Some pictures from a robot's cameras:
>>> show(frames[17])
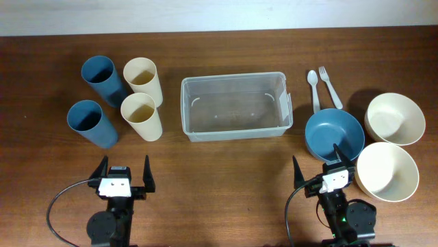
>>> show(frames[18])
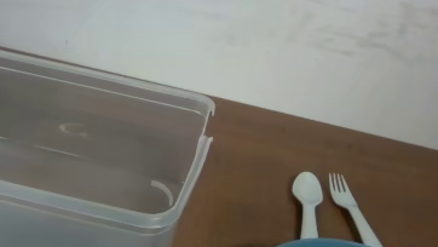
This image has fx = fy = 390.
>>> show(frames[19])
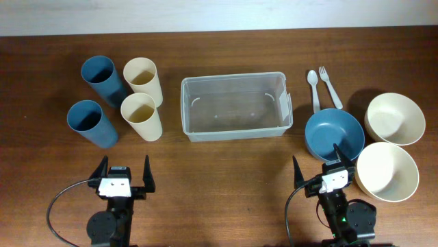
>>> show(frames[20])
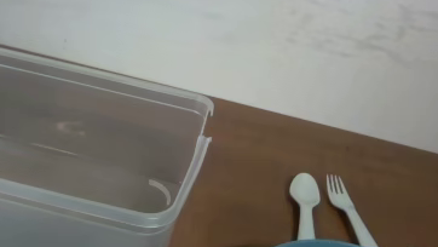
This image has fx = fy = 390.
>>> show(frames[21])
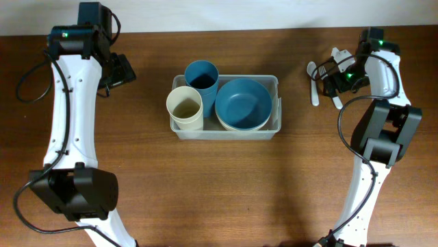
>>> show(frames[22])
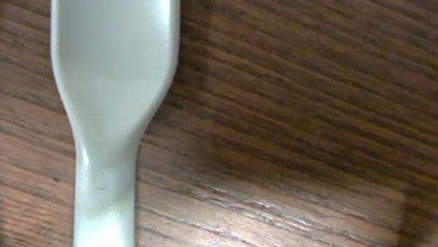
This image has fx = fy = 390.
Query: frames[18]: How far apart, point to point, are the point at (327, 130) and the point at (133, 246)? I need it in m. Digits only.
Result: 0.43
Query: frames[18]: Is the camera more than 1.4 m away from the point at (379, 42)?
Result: no
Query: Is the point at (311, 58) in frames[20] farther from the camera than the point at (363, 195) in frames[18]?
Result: yes
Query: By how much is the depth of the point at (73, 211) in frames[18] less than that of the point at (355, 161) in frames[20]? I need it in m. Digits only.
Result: 0.32
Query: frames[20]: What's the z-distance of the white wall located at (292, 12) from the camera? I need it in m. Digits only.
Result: 0.57
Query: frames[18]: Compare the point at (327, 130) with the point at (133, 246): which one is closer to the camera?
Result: point at (133, 246)
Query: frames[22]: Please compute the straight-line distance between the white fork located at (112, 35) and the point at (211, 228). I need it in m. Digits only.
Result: 0.05
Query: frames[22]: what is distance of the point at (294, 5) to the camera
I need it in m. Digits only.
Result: 0.08
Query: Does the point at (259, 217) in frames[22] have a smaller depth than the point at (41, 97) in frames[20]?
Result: yes
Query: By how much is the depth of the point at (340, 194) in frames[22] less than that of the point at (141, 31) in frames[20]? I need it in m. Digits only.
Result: 0.52
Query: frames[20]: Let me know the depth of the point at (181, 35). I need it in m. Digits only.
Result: 0.61
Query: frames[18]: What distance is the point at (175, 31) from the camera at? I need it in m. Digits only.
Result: 0.61
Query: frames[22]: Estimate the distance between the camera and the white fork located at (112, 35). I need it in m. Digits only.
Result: 0.08
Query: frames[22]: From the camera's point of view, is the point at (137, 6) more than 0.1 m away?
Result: no
